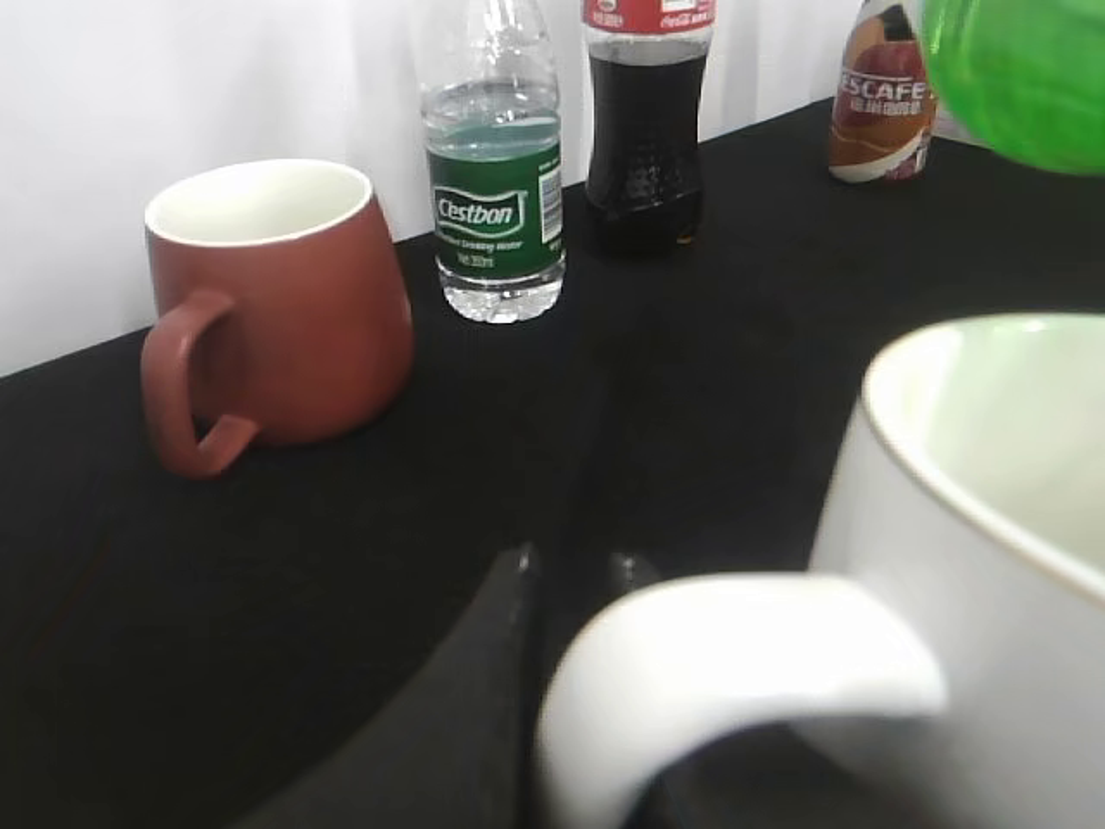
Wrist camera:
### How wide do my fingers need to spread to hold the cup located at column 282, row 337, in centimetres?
8.8 centimetres, roughly.

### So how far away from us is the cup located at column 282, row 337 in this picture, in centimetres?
27.2 centimetres.

